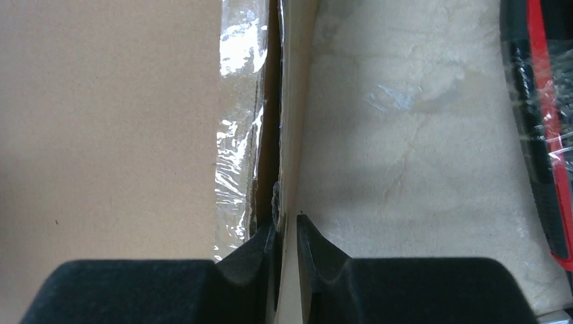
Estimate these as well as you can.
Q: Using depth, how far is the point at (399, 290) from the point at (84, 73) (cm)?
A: Looks like 25.4cm.
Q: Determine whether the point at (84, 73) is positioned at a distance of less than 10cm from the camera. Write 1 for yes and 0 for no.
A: 0
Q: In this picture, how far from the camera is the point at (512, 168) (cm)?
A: About 13.8cm.
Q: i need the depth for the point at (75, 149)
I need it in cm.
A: Somewhere near 22.8cm.
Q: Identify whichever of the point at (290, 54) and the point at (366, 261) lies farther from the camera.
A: Looks like the point at (290, 54).
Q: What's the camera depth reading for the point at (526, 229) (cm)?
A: 14.1cm or so.
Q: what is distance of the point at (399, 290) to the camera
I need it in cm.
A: The camera is 3.2cm from the point at (399, 290).
